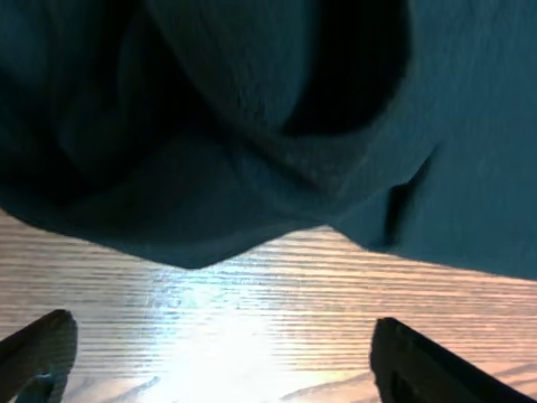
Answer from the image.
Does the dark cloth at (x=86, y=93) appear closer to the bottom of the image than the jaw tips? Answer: no
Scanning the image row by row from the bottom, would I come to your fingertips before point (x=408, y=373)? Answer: no
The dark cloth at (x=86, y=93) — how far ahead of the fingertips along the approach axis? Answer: approx. 6.2 centimeters
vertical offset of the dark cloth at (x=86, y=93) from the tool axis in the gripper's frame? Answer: 5.0 centimeters up
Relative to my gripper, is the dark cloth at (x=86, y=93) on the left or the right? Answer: left
